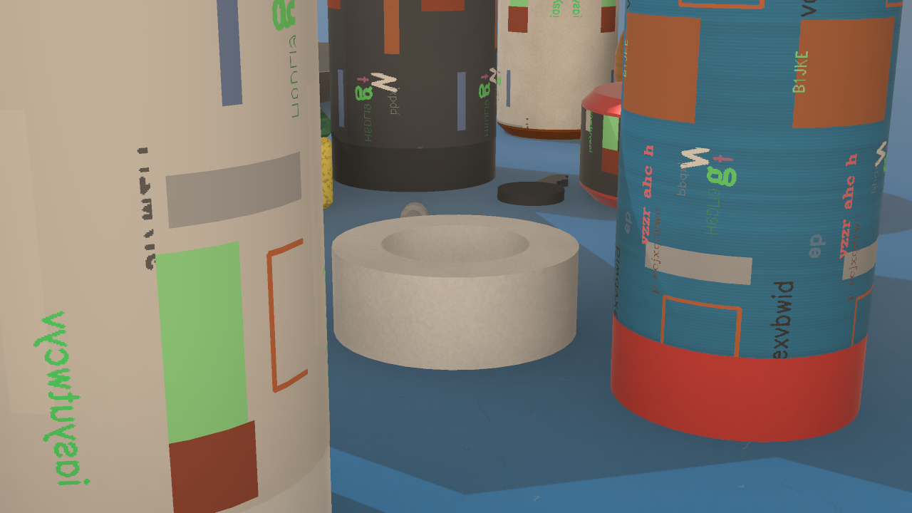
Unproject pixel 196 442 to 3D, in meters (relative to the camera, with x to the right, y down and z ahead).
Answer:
(-0.030, 0.021, 0.128)

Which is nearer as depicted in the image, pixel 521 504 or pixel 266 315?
pixel 266 315

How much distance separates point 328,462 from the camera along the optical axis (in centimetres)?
15.3

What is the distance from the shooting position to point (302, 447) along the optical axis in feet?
0.466

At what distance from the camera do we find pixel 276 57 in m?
0.127

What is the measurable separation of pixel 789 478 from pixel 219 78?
0.110m

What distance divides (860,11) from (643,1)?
0.034m

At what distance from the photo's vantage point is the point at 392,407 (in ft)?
0.666

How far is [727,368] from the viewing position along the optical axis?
0.187m

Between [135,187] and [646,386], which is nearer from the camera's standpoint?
[135,187]

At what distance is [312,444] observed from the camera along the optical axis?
5.69 inches

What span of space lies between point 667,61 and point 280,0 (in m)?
0.077

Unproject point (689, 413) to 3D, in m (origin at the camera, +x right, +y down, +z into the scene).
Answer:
(0.040, 0.027, 0.191)

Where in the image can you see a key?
[534,192]

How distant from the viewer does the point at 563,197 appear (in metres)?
0.370

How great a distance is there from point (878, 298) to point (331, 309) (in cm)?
13.0

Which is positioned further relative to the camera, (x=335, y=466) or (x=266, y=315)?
(x=335, y=466)

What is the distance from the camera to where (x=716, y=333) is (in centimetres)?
18.6
